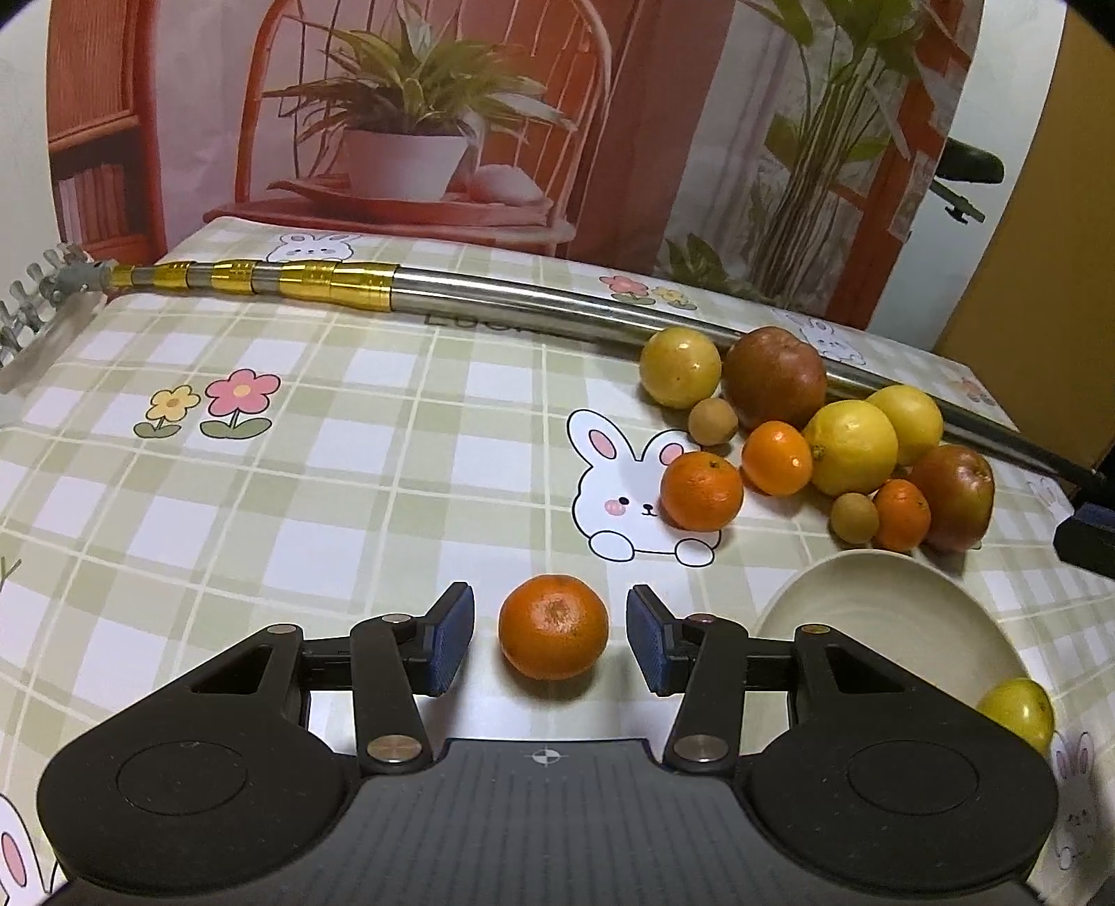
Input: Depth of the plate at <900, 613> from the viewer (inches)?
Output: 7.5 inches, roughly.
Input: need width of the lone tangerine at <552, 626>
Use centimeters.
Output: Approximately 3.4 centimeters.
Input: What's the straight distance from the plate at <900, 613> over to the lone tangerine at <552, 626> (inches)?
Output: About 6.5 inches, straight-line.
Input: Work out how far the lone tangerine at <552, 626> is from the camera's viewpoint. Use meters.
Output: 0.148 meters or so.
